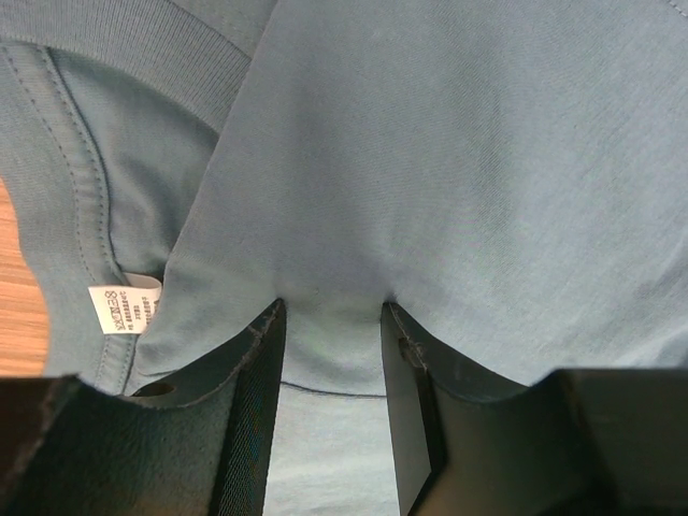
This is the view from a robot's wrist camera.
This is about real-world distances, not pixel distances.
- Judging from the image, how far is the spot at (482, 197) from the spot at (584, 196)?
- 35mm
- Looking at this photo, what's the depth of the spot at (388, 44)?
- 114mm
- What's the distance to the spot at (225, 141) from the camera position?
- 123mm
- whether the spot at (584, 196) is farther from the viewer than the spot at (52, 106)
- Yes
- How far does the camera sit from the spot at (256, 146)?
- 124mm
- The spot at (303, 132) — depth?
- 123mm
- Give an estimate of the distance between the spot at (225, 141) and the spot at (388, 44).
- 53mm
